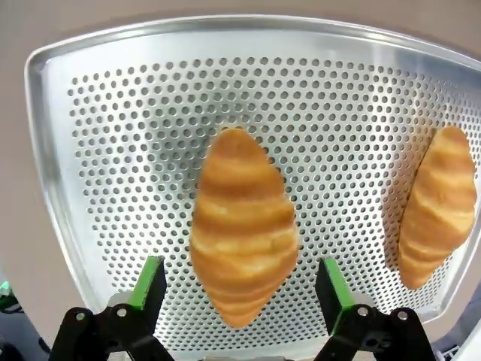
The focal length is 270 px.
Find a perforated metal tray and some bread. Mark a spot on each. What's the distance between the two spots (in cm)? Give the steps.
Perforated metal tray: pixel (344, 101), depth ≈ 16.3 cm
Bread: pixel (244, 244), depth ≈ 14.4 cm
Gap in the image plane ≈ 10.8 cm
Depth gap = 16.3 - 14.4 = 1.9 cm
Total distance = √(gap in the image plane² + depth gap²) = √(10.8² + 1.9²) = 11.0 cm
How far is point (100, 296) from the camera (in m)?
0.203
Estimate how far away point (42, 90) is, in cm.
13.9
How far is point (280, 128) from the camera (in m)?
0.169
